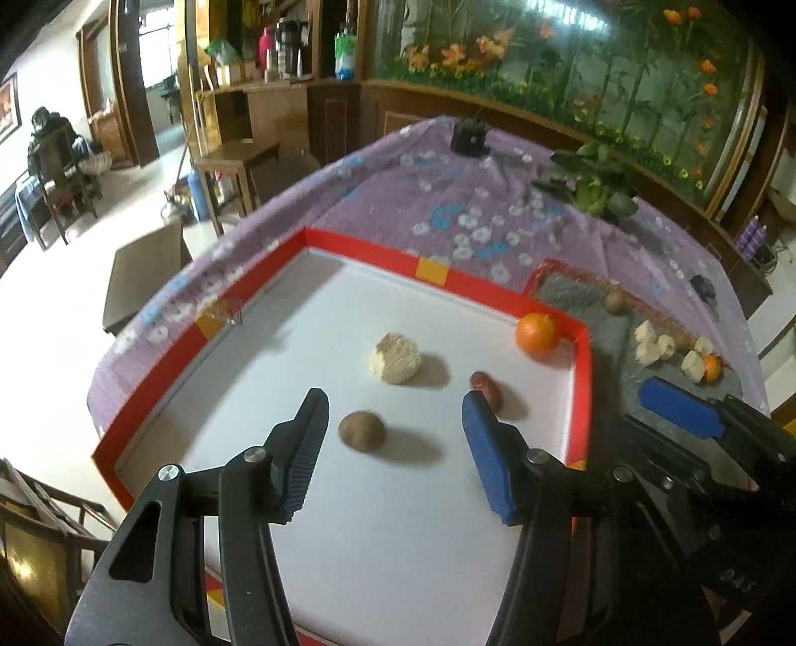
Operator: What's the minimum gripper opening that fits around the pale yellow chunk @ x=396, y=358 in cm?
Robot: Close to 3.0 cm.
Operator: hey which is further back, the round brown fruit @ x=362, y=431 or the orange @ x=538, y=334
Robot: The orange lies farther out.
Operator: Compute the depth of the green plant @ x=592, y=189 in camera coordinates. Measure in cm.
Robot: The depth is 36.4 cm.
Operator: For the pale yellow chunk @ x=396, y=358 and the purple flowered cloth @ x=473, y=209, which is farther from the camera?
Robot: I'd go with the purple flowered cloth.
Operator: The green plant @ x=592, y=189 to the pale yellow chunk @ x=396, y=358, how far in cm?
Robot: It's about 41.9 cm.
